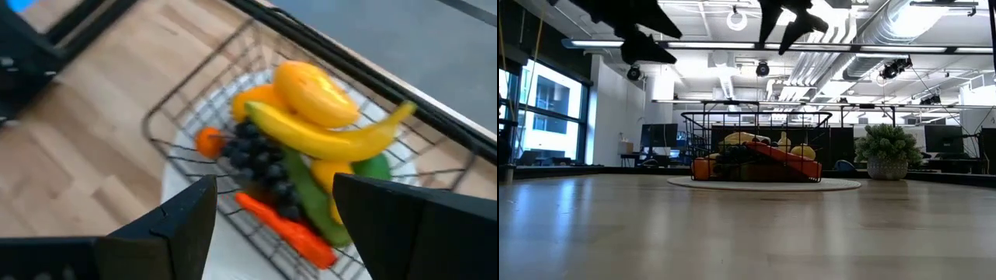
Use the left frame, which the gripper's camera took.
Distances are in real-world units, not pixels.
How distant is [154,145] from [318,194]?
0.871 ft

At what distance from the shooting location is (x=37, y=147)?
0.424m

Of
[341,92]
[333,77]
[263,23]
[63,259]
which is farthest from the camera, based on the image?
[263,23]

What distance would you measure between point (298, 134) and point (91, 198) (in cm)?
33.1

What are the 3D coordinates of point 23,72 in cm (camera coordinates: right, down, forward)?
(-38.9, -11.6, 42.2)

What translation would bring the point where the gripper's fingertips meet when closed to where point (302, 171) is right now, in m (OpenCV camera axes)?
(0.054, 0.022, 0.225)

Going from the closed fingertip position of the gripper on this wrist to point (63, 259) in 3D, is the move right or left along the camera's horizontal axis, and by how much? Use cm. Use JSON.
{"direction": "left", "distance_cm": 3.7}

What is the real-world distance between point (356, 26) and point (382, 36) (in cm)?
16.5

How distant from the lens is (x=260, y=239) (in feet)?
1.149

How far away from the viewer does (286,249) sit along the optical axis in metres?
0.344

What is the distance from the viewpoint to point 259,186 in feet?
1.018

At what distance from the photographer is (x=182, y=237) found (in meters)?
0.065

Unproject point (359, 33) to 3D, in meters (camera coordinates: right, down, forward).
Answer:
(0.635, -0.644, 1.504)

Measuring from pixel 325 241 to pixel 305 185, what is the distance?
0.236ft

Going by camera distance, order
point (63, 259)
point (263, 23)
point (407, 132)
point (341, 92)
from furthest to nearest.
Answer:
point (263, 23)
point (407, 132)
point (341, 92)
point (63, 259)

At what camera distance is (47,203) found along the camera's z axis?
391mm

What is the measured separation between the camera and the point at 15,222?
38.6 centimetres

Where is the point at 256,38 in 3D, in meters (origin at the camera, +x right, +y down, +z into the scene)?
(0.004, -0.187, 0.460)

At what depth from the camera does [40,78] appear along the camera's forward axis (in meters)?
0.441

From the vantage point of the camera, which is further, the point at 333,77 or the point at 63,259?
the point at 333,77

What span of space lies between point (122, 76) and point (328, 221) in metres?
0.421

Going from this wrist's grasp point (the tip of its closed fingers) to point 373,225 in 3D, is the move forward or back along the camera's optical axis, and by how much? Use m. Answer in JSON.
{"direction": "back", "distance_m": 0.032}

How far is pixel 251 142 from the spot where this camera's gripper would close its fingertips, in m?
0.215

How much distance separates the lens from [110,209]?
0.381m

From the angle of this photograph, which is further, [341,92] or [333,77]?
[333,77]

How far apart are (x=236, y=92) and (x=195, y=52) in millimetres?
118

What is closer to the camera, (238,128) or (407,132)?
(238,128)
